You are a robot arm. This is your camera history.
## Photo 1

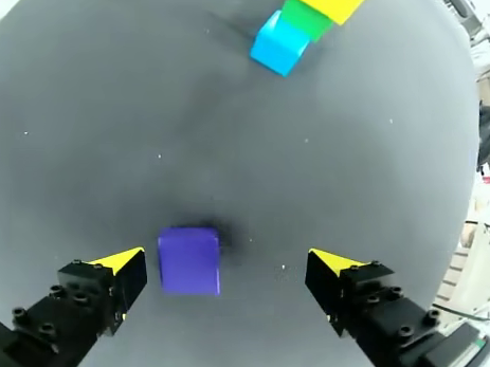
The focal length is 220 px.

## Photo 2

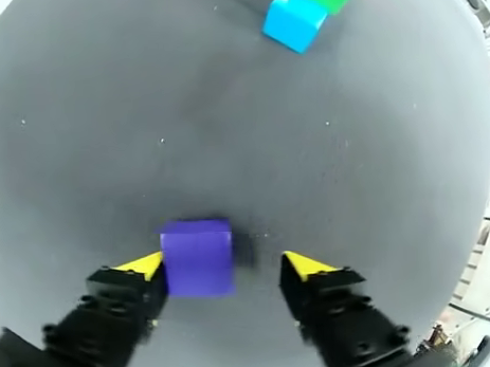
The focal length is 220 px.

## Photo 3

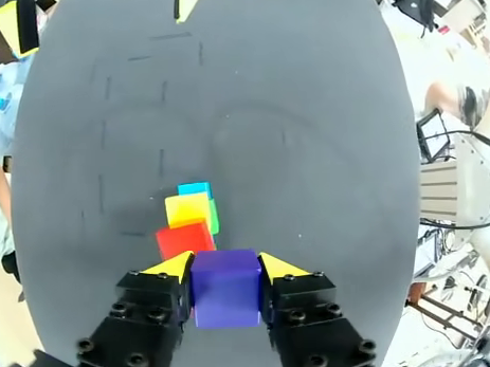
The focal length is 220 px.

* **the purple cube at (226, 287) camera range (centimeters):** 9.1
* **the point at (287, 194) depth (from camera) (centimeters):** 25.9
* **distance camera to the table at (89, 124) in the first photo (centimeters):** 12.1
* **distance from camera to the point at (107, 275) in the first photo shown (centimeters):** 6.7
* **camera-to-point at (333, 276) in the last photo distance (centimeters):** 26.2
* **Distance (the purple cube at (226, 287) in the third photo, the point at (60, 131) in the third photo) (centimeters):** 31.5
